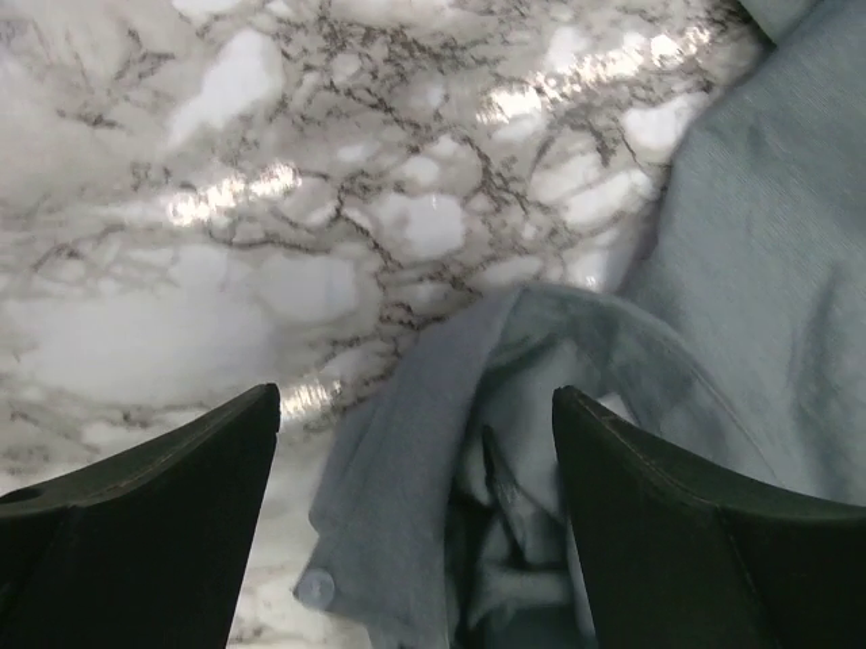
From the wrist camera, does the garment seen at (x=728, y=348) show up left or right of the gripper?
right
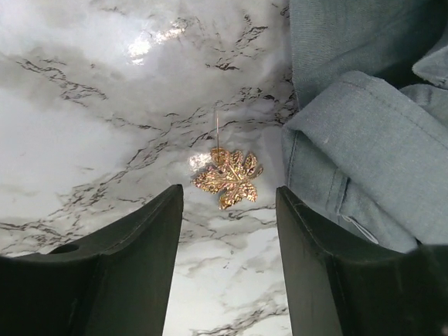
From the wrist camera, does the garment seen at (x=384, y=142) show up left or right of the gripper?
right
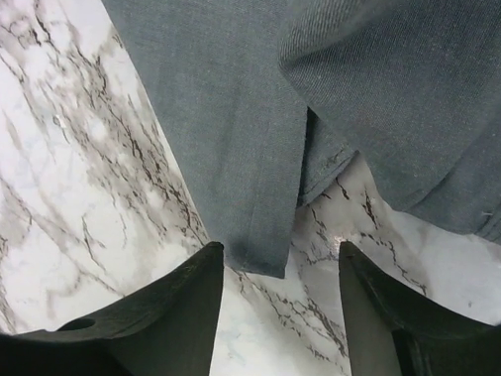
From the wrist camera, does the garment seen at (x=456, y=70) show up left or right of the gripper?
right
